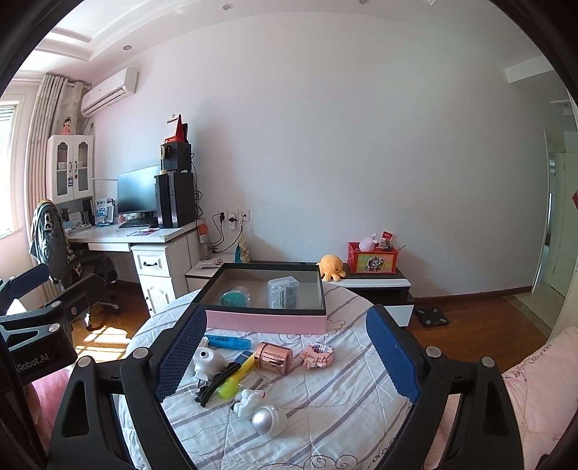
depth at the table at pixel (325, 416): 23.8cm
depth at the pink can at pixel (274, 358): 32.2cm
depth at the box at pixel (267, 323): 42.5cm
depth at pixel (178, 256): 131.5cm
